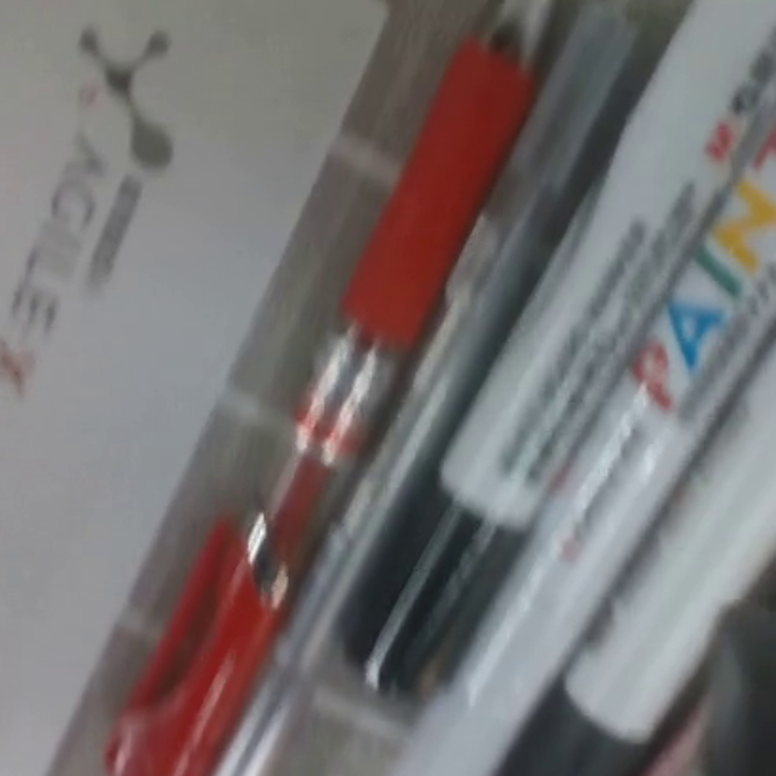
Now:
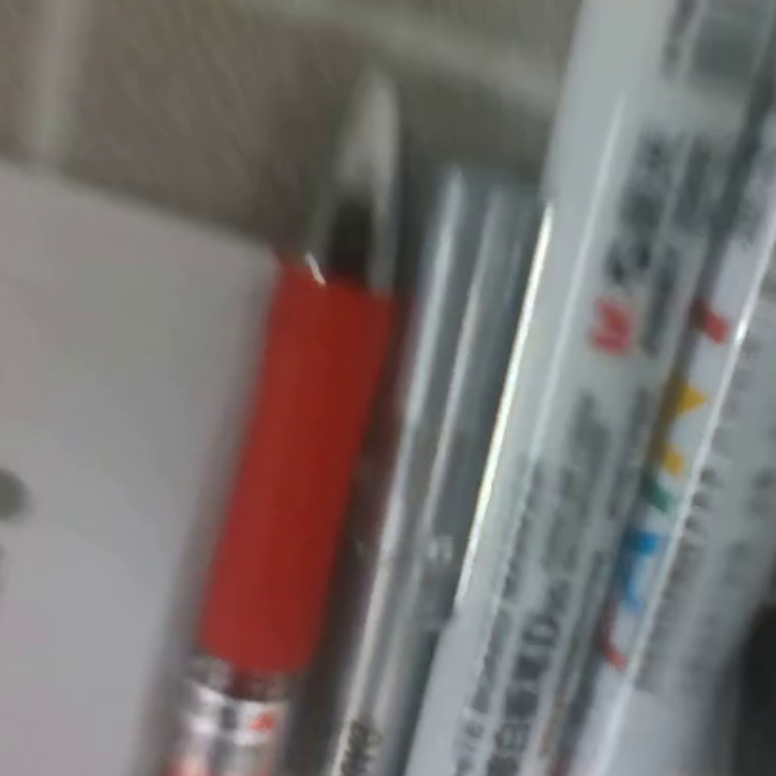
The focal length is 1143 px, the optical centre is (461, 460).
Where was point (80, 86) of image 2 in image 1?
out of view
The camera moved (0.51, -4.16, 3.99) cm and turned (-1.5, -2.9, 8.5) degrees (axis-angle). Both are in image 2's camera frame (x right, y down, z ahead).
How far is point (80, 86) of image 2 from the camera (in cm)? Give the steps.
In image 1: out of view, so can't triangulate
Depth ≈ 11.1 cm
